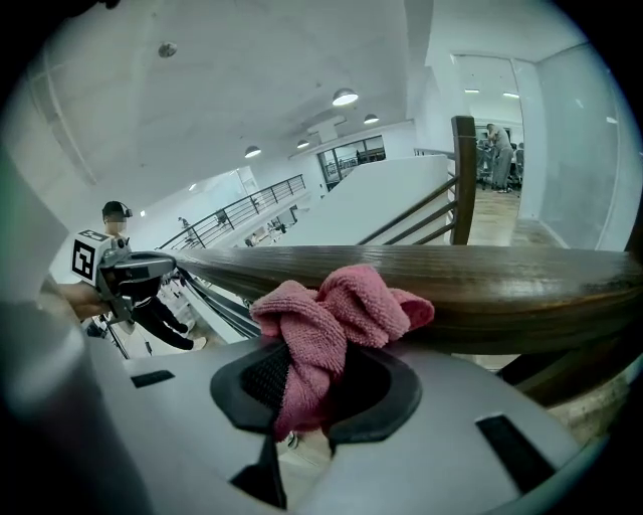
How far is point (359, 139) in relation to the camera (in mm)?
5899

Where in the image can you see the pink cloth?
[337, 317]

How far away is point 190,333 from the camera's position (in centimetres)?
161.5

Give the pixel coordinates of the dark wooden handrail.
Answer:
[502, 283]

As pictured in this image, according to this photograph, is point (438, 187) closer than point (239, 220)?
Yes

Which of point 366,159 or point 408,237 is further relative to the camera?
point 366,159

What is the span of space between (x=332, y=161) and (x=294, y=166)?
2143 mm

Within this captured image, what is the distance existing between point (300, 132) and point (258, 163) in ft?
8.821

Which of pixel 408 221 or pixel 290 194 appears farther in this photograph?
pixel 290 194

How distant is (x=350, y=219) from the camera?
71.25 inches

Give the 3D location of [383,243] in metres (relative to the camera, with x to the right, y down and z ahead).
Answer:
(0.769, -0.112, 1.736)

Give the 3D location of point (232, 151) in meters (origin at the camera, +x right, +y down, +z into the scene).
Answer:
(-3.062, -3.623, 4.406)

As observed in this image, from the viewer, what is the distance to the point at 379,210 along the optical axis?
1551 millimetres

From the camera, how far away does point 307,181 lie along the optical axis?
28.313ft

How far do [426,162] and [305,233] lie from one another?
5.885ft

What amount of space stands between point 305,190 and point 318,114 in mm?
4348

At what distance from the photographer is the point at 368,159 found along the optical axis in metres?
6.725

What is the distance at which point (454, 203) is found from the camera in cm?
108.8

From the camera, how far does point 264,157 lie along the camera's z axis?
5959mm
